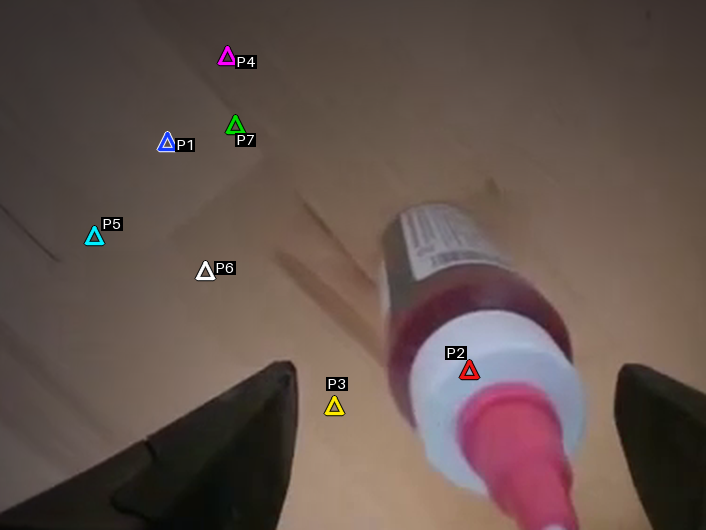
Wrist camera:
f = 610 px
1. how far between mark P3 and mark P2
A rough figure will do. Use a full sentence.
Measured point to point, mark P3 and mark P2 are 11 cm apart.
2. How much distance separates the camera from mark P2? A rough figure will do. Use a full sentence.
Mark P2 appears at a camera distance of 8 cm.
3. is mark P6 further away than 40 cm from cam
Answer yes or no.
no
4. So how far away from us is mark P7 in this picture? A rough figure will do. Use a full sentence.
From the viewpoint of this photo, mark P7 is 16 cm away.
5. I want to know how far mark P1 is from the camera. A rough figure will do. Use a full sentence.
The distance from the camera to mark P1 is 17 cm.
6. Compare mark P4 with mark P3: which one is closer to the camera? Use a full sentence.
Of mark P4 and mark P3, the camera is closer to mark P4.
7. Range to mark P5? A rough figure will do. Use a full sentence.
Looking through the camera, mark P5 is about 17 cm away.
